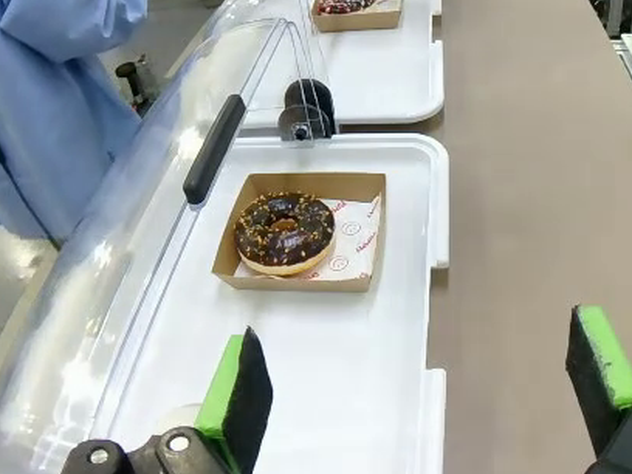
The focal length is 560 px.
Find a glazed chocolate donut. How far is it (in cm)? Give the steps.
Location: (282, 234)
Edges: (234, 234), (332, 234)
Apparent size = 332 - 234 = 98 px
True size ≈ 8.8 cm
Depth = focal length * true size / apparent size = 560 * 8.8 / 98 = 50.3 cm
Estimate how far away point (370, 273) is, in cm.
45.7
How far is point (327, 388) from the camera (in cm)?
40.8
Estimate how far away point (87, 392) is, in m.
0.28
